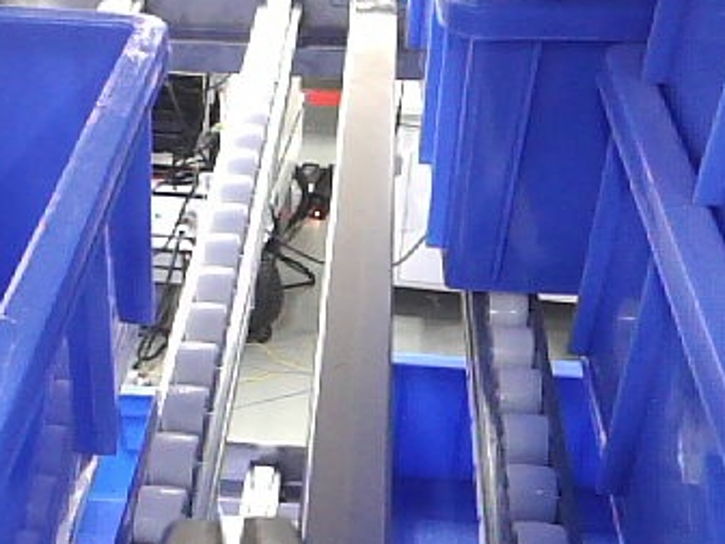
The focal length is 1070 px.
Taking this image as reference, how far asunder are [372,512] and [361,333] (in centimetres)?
12.5

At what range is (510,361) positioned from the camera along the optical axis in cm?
59.5

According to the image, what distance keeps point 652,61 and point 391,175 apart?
0.802 feet

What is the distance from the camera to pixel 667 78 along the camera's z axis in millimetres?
482

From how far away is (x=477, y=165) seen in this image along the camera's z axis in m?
0.573

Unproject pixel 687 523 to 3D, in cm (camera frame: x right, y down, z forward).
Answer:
(11.6, 9.1, 39.9)

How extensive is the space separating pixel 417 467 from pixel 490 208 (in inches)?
23.05

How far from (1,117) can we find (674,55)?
31.6 cm

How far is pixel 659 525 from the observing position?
1.414 feet

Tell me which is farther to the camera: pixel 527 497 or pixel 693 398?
pixel 527 497

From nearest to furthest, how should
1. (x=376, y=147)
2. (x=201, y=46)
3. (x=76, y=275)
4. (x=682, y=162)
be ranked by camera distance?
1. (x=76, y=275)
2. (x=682, y=162)
3. (x=376, y=147)
4. (x=201, y=46)

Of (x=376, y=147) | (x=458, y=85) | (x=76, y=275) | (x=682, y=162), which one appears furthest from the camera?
(x=376, y=147)

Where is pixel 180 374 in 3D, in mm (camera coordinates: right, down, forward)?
(-97, 55, 564)

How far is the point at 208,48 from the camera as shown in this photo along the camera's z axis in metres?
1.009

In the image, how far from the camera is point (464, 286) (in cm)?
62.3

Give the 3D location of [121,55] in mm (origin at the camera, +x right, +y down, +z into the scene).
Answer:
(-115, -104, 507)

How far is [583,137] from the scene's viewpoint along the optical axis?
55.7cm

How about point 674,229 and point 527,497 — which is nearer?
point 674,229

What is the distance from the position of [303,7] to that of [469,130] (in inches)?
18.82

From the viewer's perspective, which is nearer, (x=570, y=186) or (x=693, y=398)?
(x=693, y=398)

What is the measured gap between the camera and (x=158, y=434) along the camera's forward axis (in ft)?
1.718

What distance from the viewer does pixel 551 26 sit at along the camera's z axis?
0.517 meters

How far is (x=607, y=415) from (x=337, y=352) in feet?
0.438
